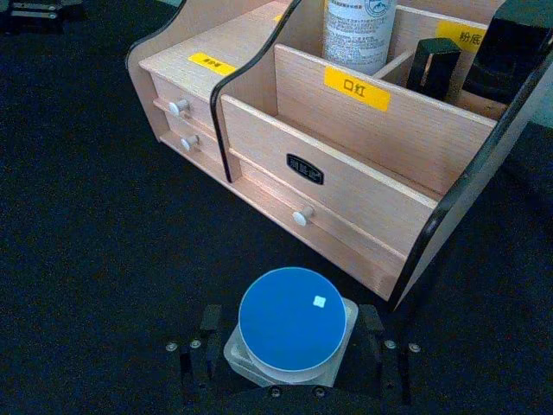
depth of the blue lid
Answer in a sentence.
Looking through the camera, the blue lid is about 163 millimetres away.

Test: the blue lid width greater than 30 millimetres?
yes

